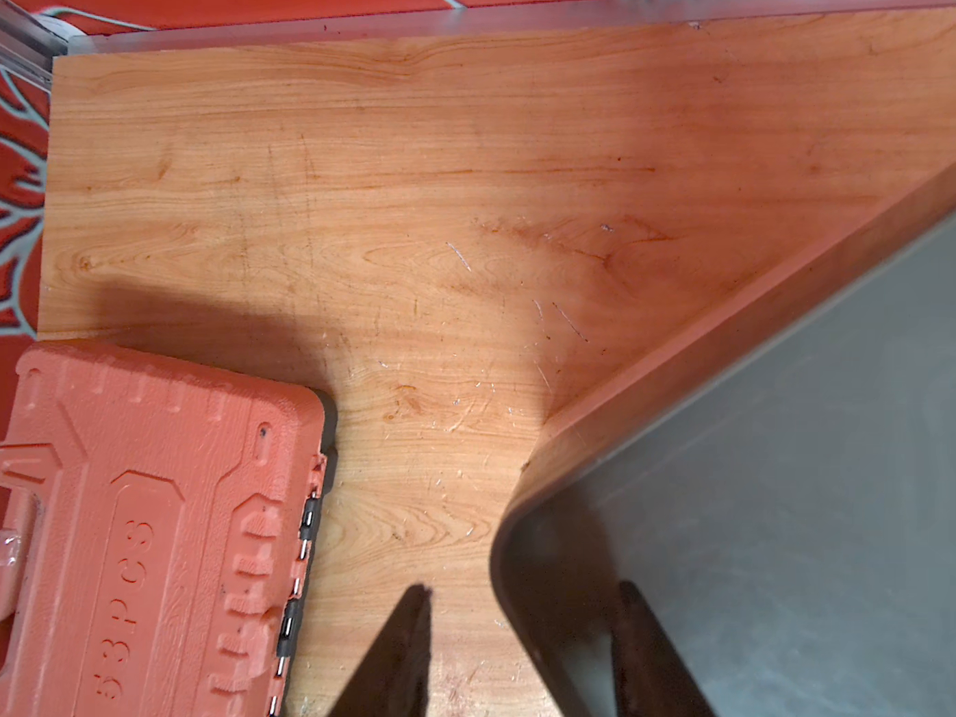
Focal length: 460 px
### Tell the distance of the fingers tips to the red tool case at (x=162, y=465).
Around 272 millimetres.

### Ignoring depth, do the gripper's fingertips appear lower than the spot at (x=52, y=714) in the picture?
No.

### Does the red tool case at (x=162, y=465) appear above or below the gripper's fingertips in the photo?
Above.

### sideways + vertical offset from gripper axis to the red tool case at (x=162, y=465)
Left: 208 millimetres and down: 91 millimetres.

